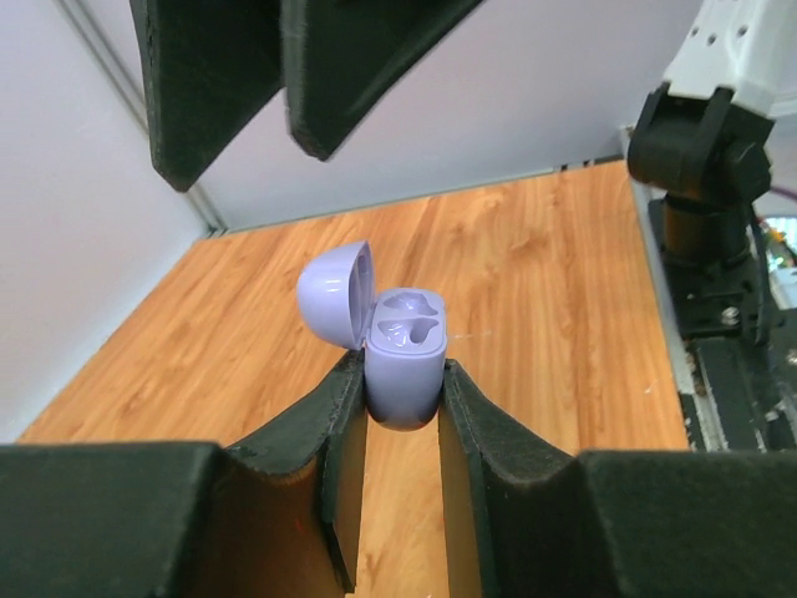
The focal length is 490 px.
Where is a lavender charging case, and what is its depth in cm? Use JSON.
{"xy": [400, 324], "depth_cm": 12.4}
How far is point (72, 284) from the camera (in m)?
0.69
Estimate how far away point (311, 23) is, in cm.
10.9
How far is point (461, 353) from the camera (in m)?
0.45
